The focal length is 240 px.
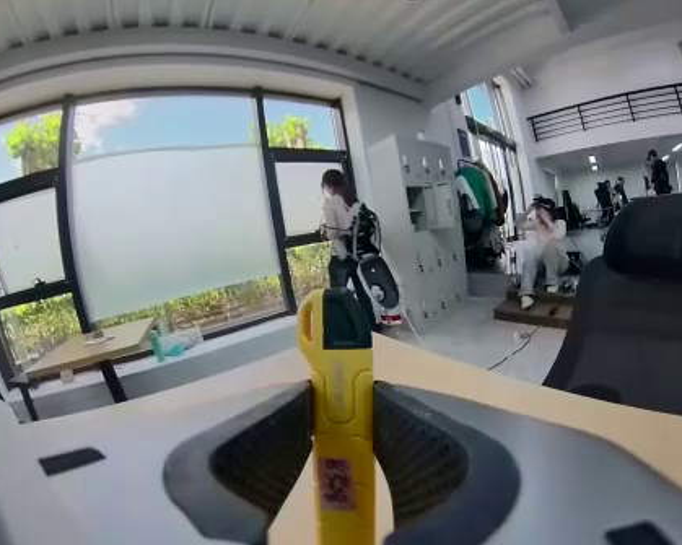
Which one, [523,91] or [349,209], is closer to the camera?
[349,209]

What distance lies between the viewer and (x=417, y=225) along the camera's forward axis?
2.25 metres

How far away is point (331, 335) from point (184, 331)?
2170 millimetres

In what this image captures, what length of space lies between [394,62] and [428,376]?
3132mm

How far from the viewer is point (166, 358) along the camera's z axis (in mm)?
1561

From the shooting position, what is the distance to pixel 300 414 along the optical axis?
94mm

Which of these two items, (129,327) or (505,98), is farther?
(505,98)

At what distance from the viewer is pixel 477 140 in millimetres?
4120

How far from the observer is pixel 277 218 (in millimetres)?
2196

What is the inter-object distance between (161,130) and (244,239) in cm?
121.2

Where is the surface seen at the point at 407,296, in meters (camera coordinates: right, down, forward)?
(0.630, 0.234, 2.279)

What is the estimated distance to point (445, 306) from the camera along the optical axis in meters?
2.42

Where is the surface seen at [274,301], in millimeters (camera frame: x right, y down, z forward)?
(-633, 281, 2294)

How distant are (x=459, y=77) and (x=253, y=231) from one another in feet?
9.73

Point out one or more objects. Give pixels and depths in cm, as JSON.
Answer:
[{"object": "knife", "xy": [342, 381], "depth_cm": 10.5}]

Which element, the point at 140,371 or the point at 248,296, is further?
the point at 248,296

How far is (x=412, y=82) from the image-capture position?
8.434 feet

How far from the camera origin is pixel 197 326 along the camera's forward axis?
1.93 m
